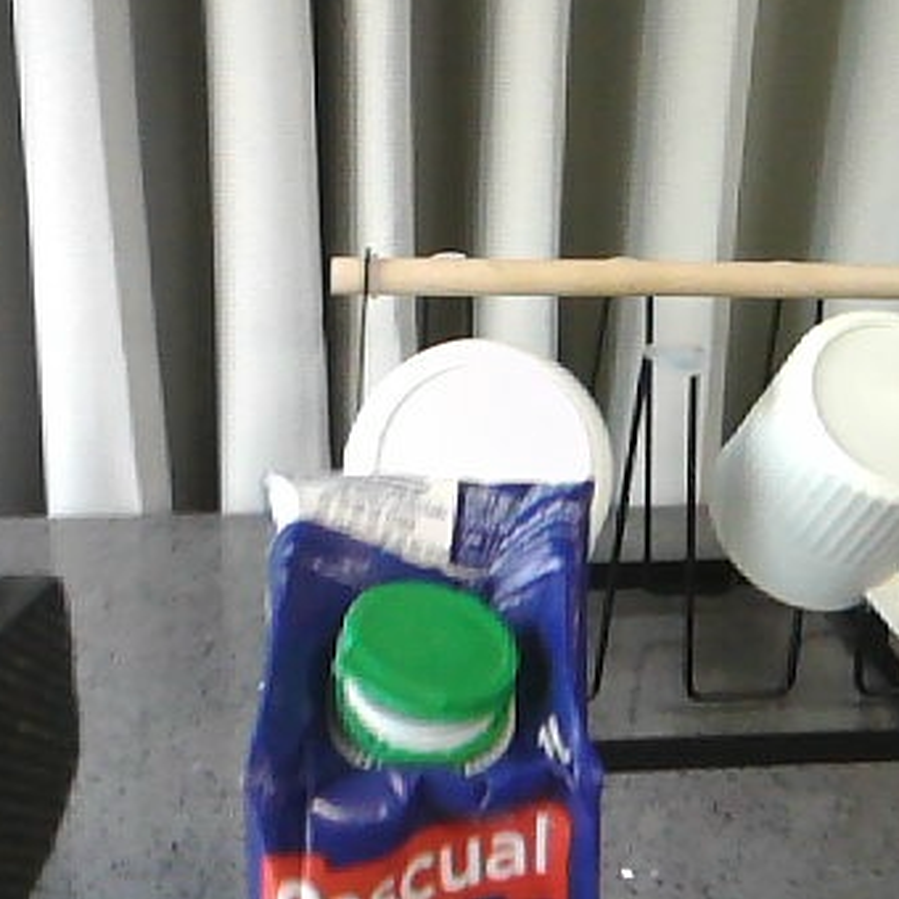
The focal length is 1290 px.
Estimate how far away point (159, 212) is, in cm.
61.9
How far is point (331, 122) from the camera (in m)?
0.593
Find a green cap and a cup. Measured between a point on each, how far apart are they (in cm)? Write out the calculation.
Green cap: at (424, 664), depth ≈ 21.0 cm
Cup: at (865, 450), depth ≈ 42.9 cm
Offset in the image plane ≈ 12.1 cm
Depth offset = 42.9 - 21.0 = 21.9 cm
Straight-line distance = √(offset in the image plane² + depth offset²) = √(12.1² + 21.9²) = 25.0 cm
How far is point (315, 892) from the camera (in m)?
0.197
